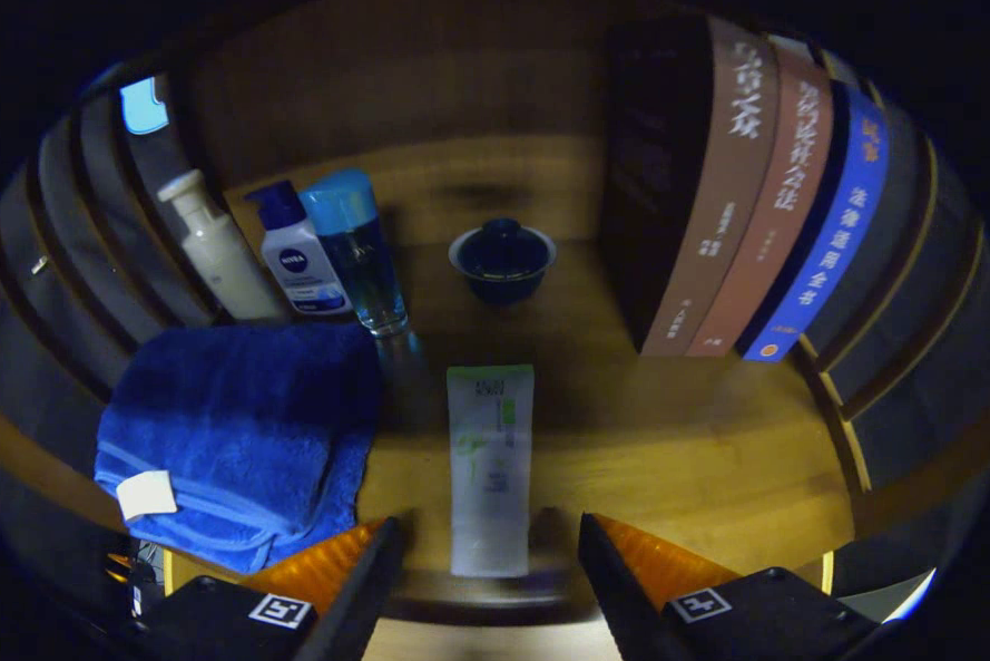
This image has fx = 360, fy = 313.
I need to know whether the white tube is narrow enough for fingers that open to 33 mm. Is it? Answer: No.
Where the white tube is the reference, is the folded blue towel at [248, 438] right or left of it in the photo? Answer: Left.
